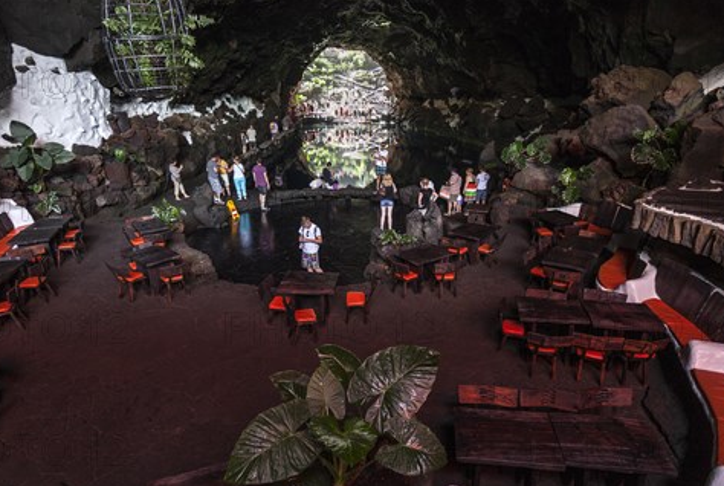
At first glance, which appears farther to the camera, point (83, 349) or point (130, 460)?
point (83, 349)

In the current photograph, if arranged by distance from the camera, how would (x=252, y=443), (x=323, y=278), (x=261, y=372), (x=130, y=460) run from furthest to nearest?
(x=323, y=278), (x=261, y=372), (x=130, y=460), (x=252, y=443)

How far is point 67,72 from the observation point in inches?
626

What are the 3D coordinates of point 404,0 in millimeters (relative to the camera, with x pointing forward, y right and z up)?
(30341, 2723, 15474)

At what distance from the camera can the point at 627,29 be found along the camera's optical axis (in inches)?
727

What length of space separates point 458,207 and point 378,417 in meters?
11.3

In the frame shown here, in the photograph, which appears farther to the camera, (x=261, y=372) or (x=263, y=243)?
(x=263, y=243)

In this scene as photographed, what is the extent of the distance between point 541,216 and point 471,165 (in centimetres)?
1416

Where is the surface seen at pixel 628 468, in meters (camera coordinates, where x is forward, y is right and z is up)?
(4.13, 2.39, -2.02)

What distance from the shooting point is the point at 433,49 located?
118ft

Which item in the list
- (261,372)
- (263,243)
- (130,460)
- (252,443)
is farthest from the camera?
(263,243)

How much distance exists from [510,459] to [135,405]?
4659 mm

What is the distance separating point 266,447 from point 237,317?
509 centimetres

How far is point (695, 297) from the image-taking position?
7087 millimetres

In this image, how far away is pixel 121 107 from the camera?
1790 cm

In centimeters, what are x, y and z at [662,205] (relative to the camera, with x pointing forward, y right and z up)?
(718, 465, 58)

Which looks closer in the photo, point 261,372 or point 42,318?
point 261,372

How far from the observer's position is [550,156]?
48.8 ft

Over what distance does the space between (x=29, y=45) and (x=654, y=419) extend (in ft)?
60.8

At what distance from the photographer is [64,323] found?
27.1 ft

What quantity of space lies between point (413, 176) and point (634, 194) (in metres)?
12.3

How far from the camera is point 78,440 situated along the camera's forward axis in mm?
5499

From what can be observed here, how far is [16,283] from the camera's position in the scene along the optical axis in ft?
29.4
